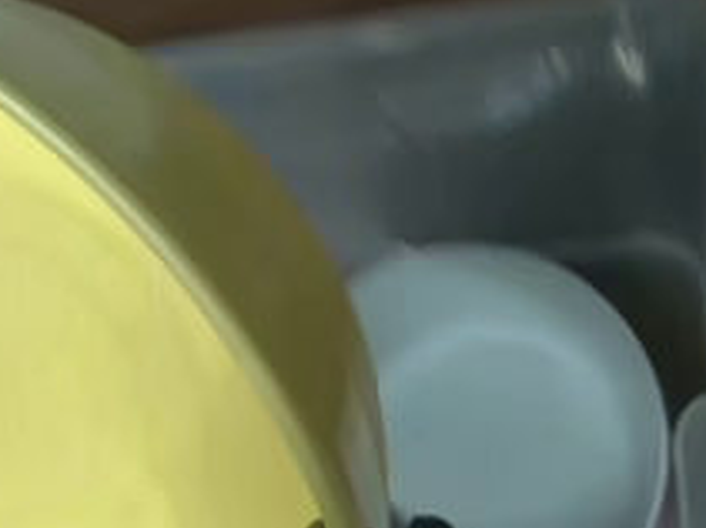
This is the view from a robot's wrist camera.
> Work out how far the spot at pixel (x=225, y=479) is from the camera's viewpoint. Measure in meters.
About 0.120 metres.
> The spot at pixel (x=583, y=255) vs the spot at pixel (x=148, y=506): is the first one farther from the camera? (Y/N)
Y.
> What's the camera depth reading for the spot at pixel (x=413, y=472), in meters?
About 0.346 metres.
